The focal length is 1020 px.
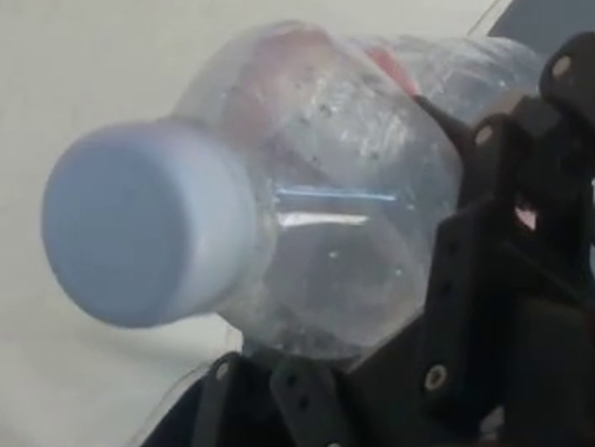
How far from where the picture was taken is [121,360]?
68.0cm

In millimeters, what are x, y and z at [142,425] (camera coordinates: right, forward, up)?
(-121, 781, -157)

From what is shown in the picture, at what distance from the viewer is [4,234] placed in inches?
19.79

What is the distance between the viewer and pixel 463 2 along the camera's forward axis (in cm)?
60.1

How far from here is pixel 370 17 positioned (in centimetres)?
55.6

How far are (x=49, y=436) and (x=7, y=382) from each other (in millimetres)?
103

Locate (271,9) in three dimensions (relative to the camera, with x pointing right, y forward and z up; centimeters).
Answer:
(-1.3, 49.9, 10.2)

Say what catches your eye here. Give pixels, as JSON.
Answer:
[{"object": "white cap", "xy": [147, 222]}]

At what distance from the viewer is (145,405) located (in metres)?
0.756

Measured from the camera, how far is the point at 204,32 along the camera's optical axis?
1.579 ft

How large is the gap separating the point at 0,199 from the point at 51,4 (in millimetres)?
109

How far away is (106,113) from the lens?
0.481m

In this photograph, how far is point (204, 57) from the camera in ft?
1.626
